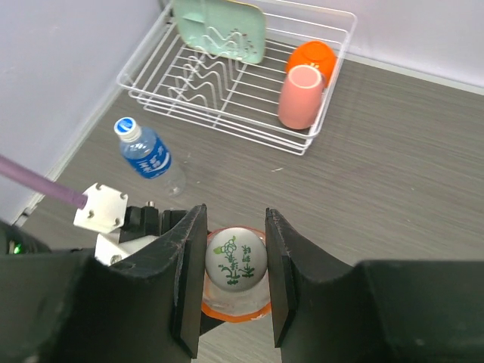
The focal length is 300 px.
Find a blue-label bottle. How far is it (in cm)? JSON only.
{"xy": [153, 159], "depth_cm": 45.8}
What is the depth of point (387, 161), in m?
0.578
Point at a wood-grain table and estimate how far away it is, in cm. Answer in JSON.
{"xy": [393, 151], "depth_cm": 58.4}
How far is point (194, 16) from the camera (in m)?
0.652
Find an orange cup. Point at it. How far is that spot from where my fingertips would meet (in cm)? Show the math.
Where the fingertips would meet: pixel (237, 217), depth ≈ 14.9 cm
Orange cup: pixel (311, 57), depth ≈ 60.6 cm
Ahead = object depth - fingertip depth = 60.6 - 14.9 = 45.7 cm
Right of the fingertips ≈ 14.4 cm
Down from the fingertips ≈ -27.3 cm
Total distance = √(ahead² + right² + down²) = √(45.7² + 14.4² + (-27.3)²) = 55.1 cm
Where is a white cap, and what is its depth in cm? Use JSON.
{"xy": [235, 261], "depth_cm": 12.9}
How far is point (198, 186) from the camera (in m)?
0.591
